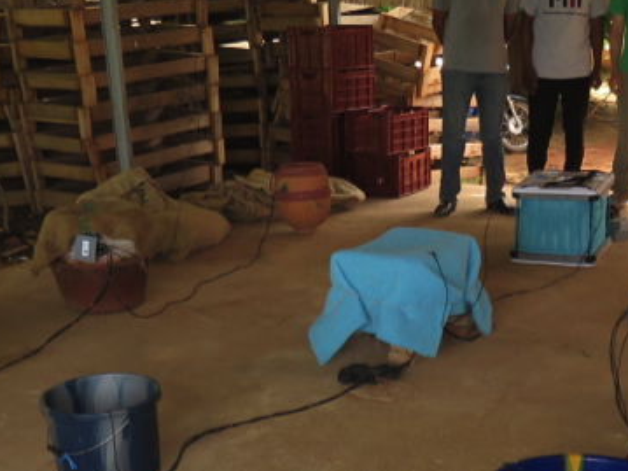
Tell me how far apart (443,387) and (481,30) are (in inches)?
138

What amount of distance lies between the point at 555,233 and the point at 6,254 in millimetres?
3912

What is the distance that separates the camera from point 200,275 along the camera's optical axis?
6135 millimetres

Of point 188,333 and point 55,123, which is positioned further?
point 55,123

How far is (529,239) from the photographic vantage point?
6.10 metres

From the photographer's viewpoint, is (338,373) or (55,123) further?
(55,123)

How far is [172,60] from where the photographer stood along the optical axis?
26.5 ft

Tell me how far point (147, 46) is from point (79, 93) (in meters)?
0.67

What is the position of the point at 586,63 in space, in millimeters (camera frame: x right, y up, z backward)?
(1988, 1248, -6911)

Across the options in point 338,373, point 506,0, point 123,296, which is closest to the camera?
point 338,373

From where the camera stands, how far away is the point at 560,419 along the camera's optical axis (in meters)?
3.90

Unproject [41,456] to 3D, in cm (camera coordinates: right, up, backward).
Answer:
(-107, -87, -377)

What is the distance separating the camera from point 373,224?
7.28m

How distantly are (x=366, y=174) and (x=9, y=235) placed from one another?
2.97m

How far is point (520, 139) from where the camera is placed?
12450mm

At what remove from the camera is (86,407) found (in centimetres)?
365

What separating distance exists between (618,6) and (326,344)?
3822 mm

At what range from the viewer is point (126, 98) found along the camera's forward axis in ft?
23.5

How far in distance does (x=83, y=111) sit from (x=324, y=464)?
14.4 feet

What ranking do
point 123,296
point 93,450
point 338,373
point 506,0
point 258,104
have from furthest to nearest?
point 258,104 > point 506,0 > point 123,296 > point 338,373 > point 93,450

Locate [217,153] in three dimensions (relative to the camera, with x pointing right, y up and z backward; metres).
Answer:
(-0.84, 0.72, -8.38)

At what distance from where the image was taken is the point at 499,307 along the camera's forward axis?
209 inches

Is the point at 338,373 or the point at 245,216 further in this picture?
the point at 245,216
